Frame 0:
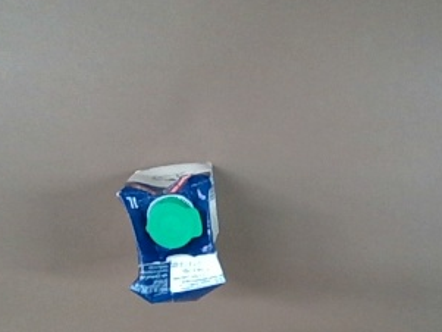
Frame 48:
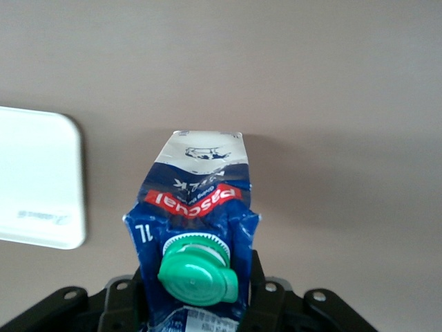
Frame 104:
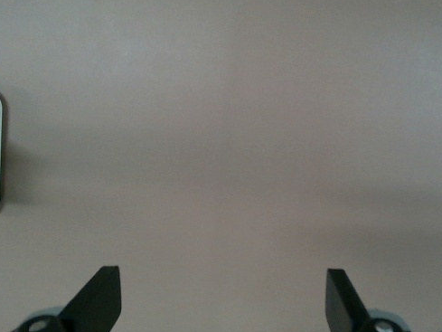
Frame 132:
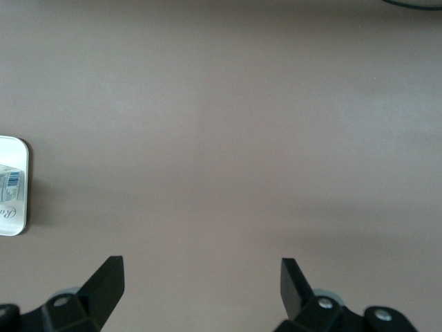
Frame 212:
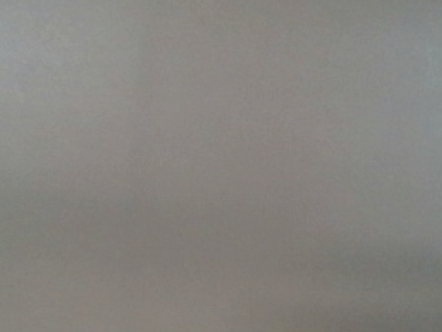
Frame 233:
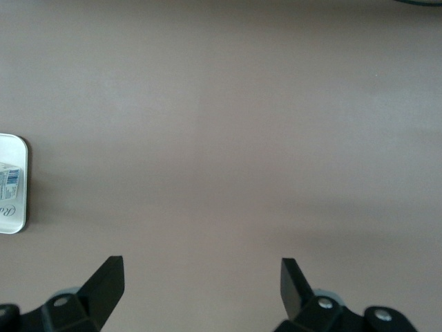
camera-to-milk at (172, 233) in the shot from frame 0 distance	35.2 centimetres
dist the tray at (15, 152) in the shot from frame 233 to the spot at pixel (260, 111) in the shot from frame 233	53.2 centimetres
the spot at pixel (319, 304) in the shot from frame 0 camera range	55.7 centimetres
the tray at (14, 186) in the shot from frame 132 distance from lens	57.0 centimetres
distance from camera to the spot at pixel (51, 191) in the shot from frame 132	58.7 centimetres
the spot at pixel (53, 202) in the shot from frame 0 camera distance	55.0 centimetres
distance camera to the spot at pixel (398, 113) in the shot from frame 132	54.2 centimetres
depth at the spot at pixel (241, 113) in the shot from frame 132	55.5 centimetres
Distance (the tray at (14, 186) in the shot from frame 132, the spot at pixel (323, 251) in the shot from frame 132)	68.1 centimetres
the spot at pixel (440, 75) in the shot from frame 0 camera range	54.9 centimetres
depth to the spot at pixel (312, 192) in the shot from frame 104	55.7 centimetres
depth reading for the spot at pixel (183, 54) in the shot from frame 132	54.8 centimetres
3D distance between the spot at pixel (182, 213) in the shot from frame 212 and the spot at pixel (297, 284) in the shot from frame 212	14.2 centimetres
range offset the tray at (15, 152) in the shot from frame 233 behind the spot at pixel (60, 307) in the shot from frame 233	46.8 centimetres
